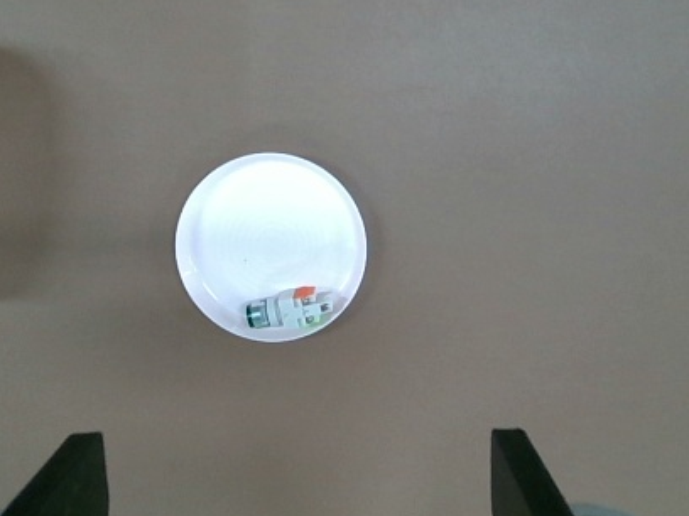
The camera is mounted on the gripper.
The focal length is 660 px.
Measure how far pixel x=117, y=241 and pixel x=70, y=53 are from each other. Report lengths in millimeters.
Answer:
190 mm
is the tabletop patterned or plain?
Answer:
plain, no pattern
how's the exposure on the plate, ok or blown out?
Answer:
blown out, very bright white
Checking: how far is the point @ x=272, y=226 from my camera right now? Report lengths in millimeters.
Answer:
I'd estimate 636 mm.
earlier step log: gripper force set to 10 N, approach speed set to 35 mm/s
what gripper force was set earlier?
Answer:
10 N
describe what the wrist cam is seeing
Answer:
A round white plate on a plain brownish-grey surface holds a small white and metallic component with an orange-red patch, and two dark gripper fingers show at the bottom edge.
